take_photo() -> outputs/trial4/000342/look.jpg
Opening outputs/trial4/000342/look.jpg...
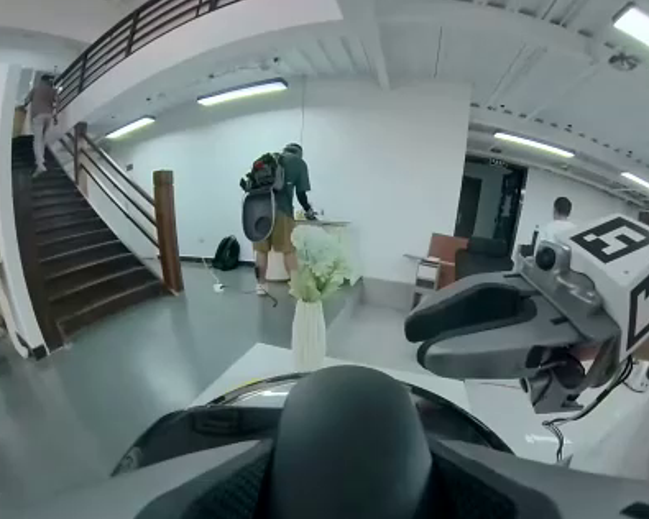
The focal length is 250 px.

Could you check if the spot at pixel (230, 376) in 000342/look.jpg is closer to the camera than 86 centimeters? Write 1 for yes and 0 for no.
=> 1
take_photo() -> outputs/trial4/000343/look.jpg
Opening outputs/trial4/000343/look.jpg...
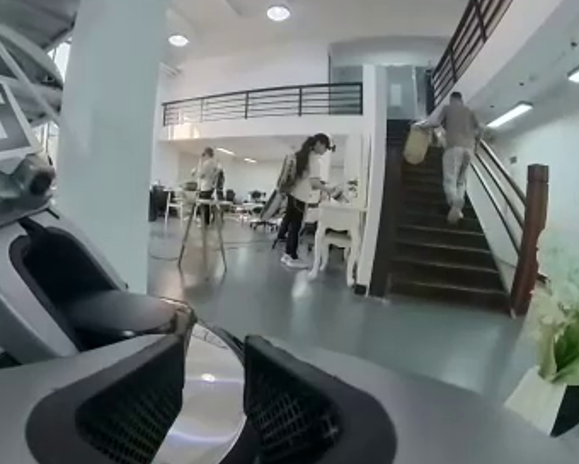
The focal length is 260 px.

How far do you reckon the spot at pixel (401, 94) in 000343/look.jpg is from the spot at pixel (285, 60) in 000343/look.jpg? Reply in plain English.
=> roughly 315.5 centimeters
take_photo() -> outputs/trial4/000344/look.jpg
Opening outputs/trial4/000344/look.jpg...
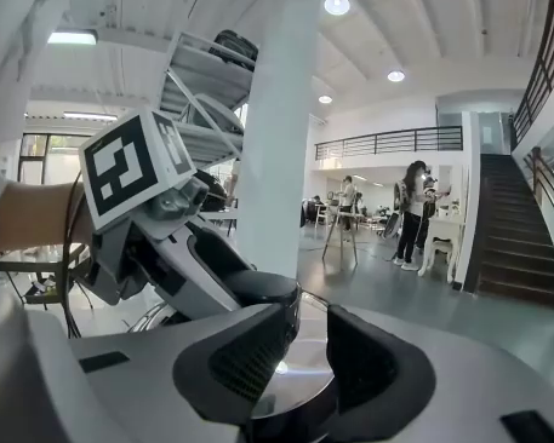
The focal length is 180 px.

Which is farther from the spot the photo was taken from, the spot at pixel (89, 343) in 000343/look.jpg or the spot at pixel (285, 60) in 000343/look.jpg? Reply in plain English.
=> The spot at pixel (285, 60) in 000343/look.jpg is the more distant one.
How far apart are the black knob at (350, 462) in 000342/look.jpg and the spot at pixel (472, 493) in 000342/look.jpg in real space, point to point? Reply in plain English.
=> 4.6 centimeters
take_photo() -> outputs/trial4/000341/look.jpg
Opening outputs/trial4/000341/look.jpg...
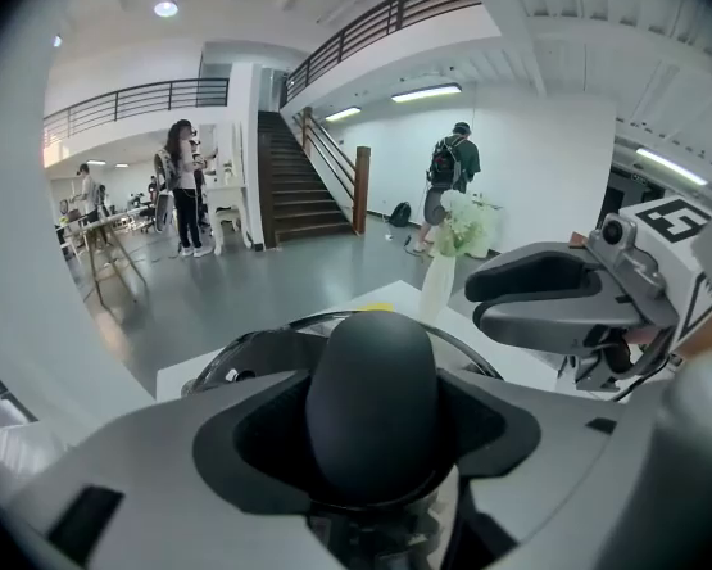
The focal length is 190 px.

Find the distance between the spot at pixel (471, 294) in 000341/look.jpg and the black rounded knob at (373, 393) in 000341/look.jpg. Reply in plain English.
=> That's roughly 9.9 centimeters.
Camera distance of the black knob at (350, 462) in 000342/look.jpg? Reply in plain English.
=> 6.8 centimeters, roughly.
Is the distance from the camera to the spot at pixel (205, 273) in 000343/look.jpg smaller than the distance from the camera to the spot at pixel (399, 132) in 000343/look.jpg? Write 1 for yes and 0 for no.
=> 1
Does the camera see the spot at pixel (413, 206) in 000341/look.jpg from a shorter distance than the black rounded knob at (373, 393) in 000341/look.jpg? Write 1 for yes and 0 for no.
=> 0
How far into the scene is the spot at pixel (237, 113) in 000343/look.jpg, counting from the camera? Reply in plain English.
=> It's 642.5 centimeters away.
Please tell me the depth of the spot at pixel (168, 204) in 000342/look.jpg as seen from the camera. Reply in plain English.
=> 243.9 centimeters, roughly.
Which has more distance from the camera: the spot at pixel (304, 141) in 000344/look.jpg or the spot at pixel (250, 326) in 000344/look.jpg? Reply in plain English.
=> The spot at pixel (304, 141) in 000344/look.jpg is farther.
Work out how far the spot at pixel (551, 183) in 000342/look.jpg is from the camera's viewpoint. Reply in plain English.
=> The spot at pixel (551, 183) in 000342/look.jpg sits about 407.6 centimeters away.
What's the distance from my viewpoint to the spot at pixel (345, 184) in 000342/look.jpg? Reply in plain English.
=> I'd say 313.3 centimeters.
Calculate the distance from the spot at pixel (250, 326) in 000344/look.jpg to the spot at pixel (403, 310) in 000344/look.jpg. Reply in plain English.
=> My estimate is 182.8 centimeters.
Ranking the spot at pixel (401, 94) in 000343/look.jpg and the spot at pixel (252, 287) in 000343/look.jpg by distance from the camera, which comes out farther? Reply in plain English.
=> The spot at pixel (401, 94) in 000343/look.jpg lies farther out.
